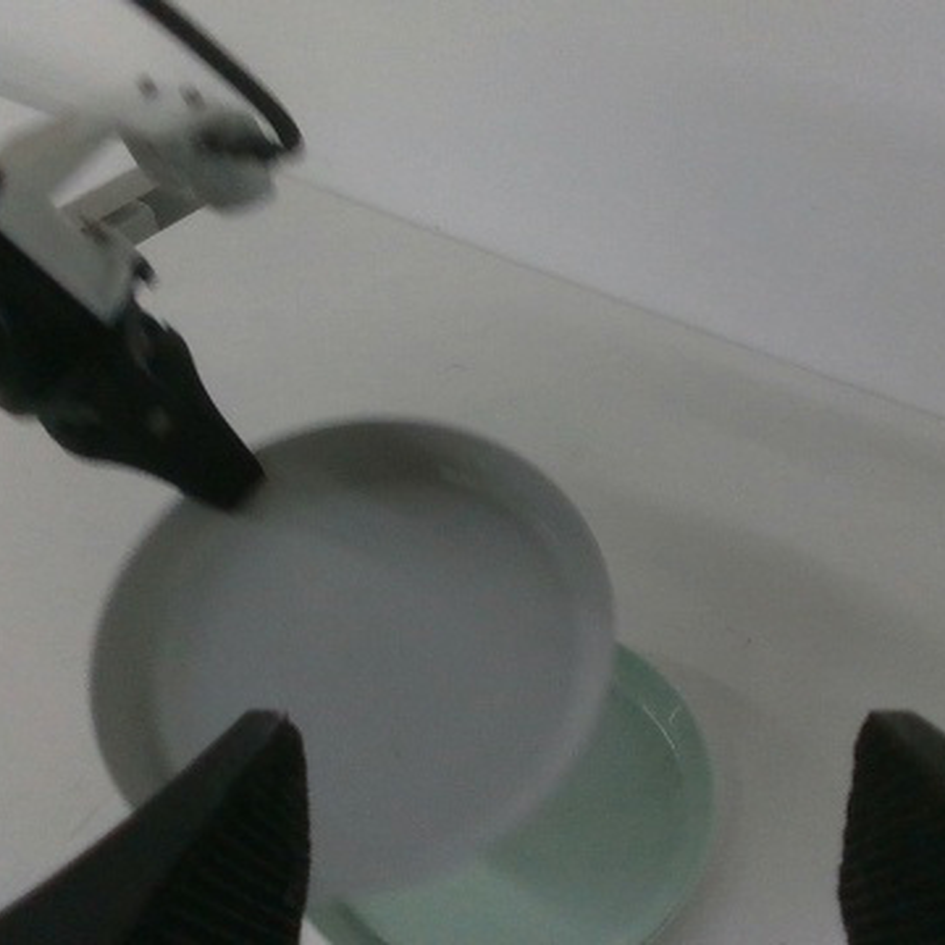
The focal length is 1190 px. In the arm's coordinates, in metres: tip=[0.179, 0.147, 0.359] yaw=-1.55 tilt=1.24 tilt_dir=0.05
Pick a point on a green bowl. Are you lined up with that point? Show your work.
Green bowl: at (636, 799)
Going straight down, the gripper lands: below the picture
Error right in the picture ≈ 0.023 m
Error up in the picture ≈ 0.236 m
Picture right, in the arm's axes = (cos(yaw), sin(yaw)) = (cos(-1.55), sin(-1.55)) = (0.021, -1.000)
Picture up, in the arm's axes = (-sin(yaw), cos(yaw)) = (1.000, 0.021)
Move = error right × picture right + error up × picture up = 0.023 × (0.021, -1.000) + 0.236 × (1.000, 0.021) = (0.236, -0.018) m
Goal = tip + move = (0.179, 0.147) + (0.236, -0.018) = (0.415, 0.129) m
Length of the move = √(0.236² + (-0.018)²) = 0.237 m
Lined up (within 0.02 m)? 0.237 ≥ 0.02, so no
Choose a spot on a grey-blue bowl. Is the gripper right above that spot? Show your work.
Grey-blue bowl: at (363, 644)
Going straight down, the gripper lands: below the picture
Error right in the picture ≈ -0.079 m
Error up in the picture ≈ 0.230 m
Picture right, in the arm's axes = (cos(yaw), sin(yaw)) = (cos(-1.55), sin(-1.55)) = (0.021, -1.000)
Picture up, in the arm's axes = (-sin(yaw), cos(yaw)) = (1.000, 0.021)
Move = error right × picture right + error up × picture up = -0.079 × (0.021, -1.000) + 0.230 × (1.000, 0.021) = (0.228, 0.084) m
Goal = tip + move = (0.179, 0.147) + (0.228, 0.084) = (0.407, 0.231) m
Length of the move = √(0.228² + 0.084²) = 0.243 m
Lined up (within 0.02 m)? 0.243 ≥ 0.02, so no
